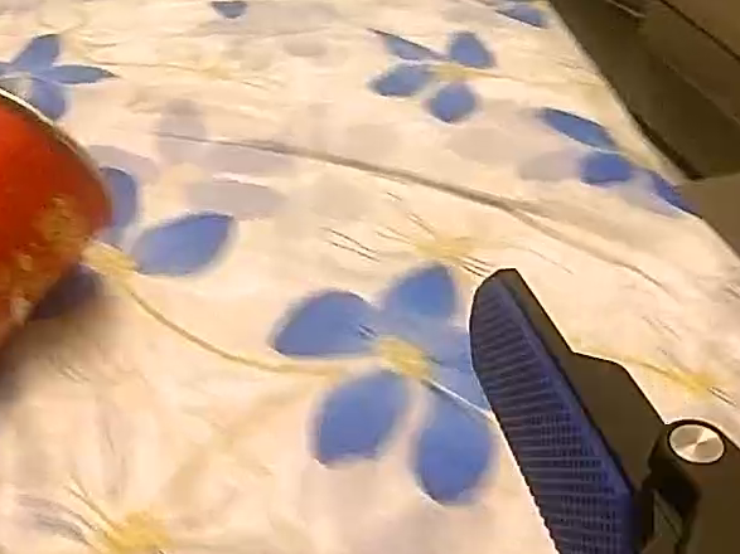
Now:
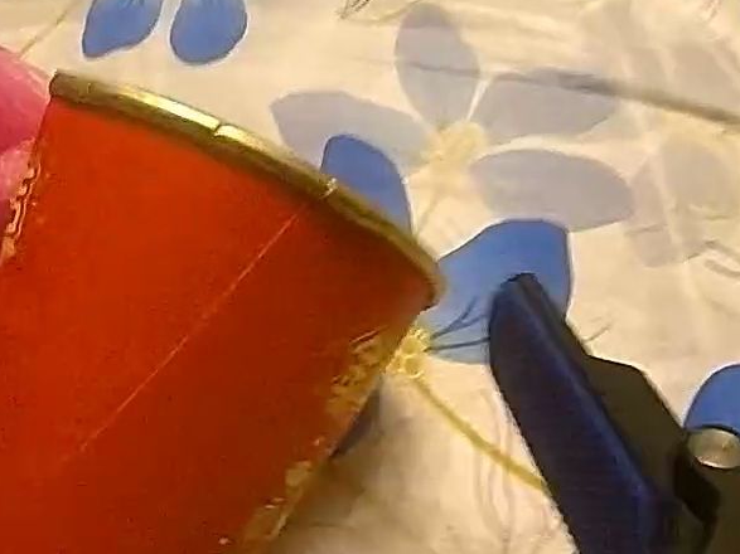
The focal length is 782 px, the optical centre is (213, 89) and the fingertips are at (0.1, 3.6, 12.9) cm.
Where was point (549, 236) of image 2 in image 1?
[223, 221]
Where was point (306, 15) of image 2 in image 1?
[105, 105]
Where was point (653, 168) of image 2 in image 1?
[305, 191]
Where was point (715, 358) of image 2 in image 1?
[314, 285]
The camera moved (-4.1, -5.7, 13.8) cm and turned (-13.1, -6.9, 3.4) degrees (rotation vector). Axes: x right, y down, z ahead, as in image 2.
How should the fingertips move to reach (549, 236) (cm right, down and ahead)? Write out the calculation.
In image 1: (223, 221)
Lens distortion: too large to triangulate
Depth by eye ≈ 17.9 cm
Right of the camera ≈ 8.3 cm
Down from the camera ≈ 3.6 cm
Offset = (right, down, depth) − fingertips = (8.3, 3.6, 17.9) − (0.1, 3.6, 12.9) = (8.2, 0.0, 5.0) cm
If I closed now, would that point be between the fingertips? no
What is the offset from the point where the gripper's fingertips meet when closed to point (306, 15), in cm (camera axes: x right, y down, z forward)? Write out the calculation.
In image 1: (105, 105)
Lens distortion: small
Corrected for the turn = (105, 105) rotated by (13.1, 6.9, -3.4) degrees = (195, -72)
Parallax in x = 195 − 306 = -111 px
Pixels from centre = 195 − 213 = -18 px
Depth = (focal length × move right − pixels from centre × move ahead) / parallax = (782 × (-4.1) − (-18) × 13.8) / (-111) = (-3206.2 − (-248.4)) / (-111) = -2957.8 / (-111) = 26.6 cm
Right of the camera = (x − centre x) × depth / focal length = (306 − 213) × 26.6 / 782 = 3.2 cm
Down from the camera = (y − centre y) × depth / focal length = (15 − 89) × 26.6 / 782 = -2.5 cm
Offset = (right, down, depth) − fingertips = (3.2, -2.5, 26.6) − (0.1, 3.6, 12.9) = (3.1, -6.1, 13.7) cm
If I closed now, would that point be between the fingertips? no
